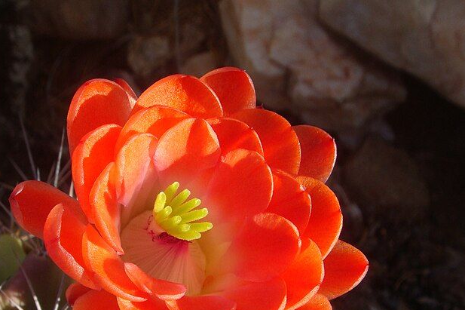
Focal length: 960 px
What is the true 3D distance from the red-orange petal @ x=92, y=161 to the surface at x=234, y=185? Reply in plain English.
The vector from the red-orange petal @ x=92, y=161 to the surface at x=234, y=185 has a length of 26 mm.
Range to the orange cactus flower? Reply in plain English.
As far as I can tell, the orange cactus flower is 165 mm from the camera.
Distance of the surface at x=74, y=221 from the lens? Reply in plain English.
The distance between the lens and the surface at x=74, y=221 is 153 mm.
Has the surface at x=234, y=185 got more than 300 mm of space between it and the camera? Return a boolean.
false
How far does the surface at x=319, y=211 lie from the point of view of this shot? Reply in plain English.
The distance from the camera to the surface at x=319, y=211 is 159 mm.
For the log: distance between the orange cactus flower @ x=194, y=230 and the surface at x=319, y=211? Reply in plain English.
Between the orange cactus flower @ x=194, y=230 and the surface at x=319, y=211, the distance is 22 mm.
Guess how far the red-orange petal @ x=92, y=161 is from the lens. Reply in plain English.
The distance from the camera to the red-orange petal @ x=92, y=161 comes out to 152 mm.
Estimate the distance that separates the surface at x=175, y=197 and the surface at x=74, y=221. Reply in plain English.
The 3D distance between the surface at x=175, y=197 and the surface at x=74, y=221 comes to 21 mm.
